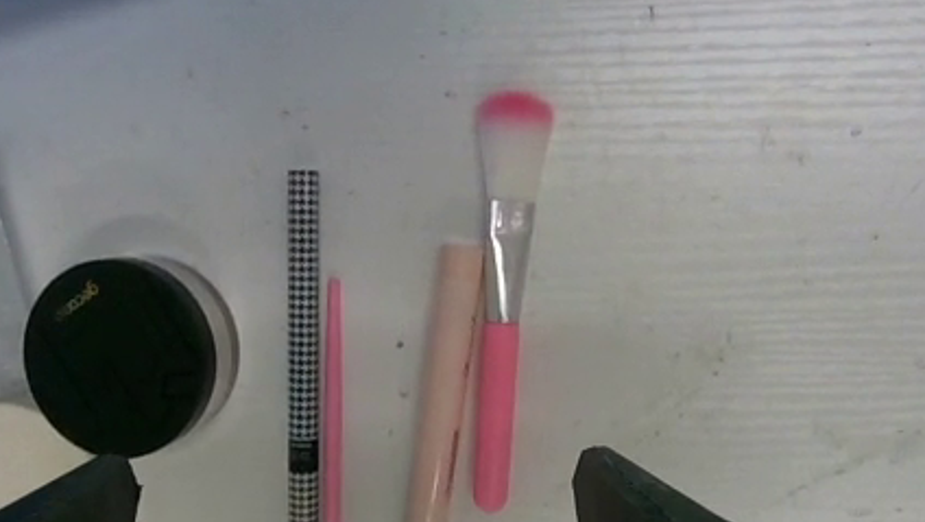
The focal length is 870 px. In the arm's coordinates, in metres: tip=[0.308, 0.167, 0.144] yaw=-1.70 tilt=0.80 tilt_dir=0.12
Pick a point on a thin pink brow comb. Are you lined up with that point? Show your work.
Thin pink brow comb: at (330, 394)
Where the gripper would land if lowered vertically: (461, 381)
Gap right in the image: about -0.042 m
Gap up in the image: about -0.005 m
Image right, in the arm's axes = (cos(yaw), sin(yaw)) = (cos(-1.70), sin(-1.70)) = (-0.129, -0.992)
Image up, in the arm's axes = (-sin(yaw), cos(yaw)) = (0.992, -0.129)
Move = gap right * image right + gap up * image up = -0.042 * (-0.129, -0.992) + (-0.005) * (0.992, -0.129) = (0.000, 0.042) m
Target = tip + move = (0.308, 0.167) + (0.000, 0.042) = (0.308, 0.209) m
Length of the move = sqrt(0.000^2 + 0.042^2) = 0.042 m
Lined up (within 0.02 m)? 0.042 >= 0.02, so no
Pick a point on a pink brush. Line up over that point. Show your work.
Pink brush: at (500, 328)
Where the gripper would land if lowered vertically: (461, 381)
Gap right in the image: about 0.012 m
Gap up in the image: about 0.016 m
Image right, in the arm's axes = (cos(yaw), sin(yaw)) = (cos(-1.70), sin(-1.70)) = (-0.129, -0.992)
Image up, in the arm's axes = (-sin(yaw), cos(yaw)) = (0.992, -0.129)
Move = gap right * image right + gap up * image up = 0.012 * (-0.129, -0.992) + 0.016 * (0.992, -0.129) = (0.014, -0.014) m
Target = tip + move = (0.308, 0.167) + (0.014, -0.014) = (0.322, 0.153) m
Length of the move = sqrt(0.014^2 + (-0.014)^2) = 0.01980 m
Lined up before the move (within 0.02 m)? 0.01980 < 0.02, so yes
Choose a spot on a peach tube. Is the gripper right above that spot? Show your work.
Peach tube: at (437, 446)
Where the gripper would land if lowered vertically: (461, 381)
Gap right in the image: about -0.007 m
Gap up in the image: about -0.020 m
Image right, in the arm's axes = (cos(yaw), sin(yaw)) = (cos(-1.70), sin(-1.70)) = (-0.129, -0.992)
Image up, in the arm's axes = (-sin(yaw), cos(yaw)) = (0.992, -0.129)
Move = gap right * image right + gap up * image up = -0.007 * (-0.129, -0.992) + (-0.020) * (0.992, -0.129) = (-0.019, 0.010) m
Target = tip + move = (0.308, 0.167) + (-0.019, 0.010) = (0.289, 0.177) m
Length of the move = sqrt((-0.019)^2 + 0.010^2) = 0.021 m
Lined up (within 0.02 m)? 0.021 >= 0.02, so no
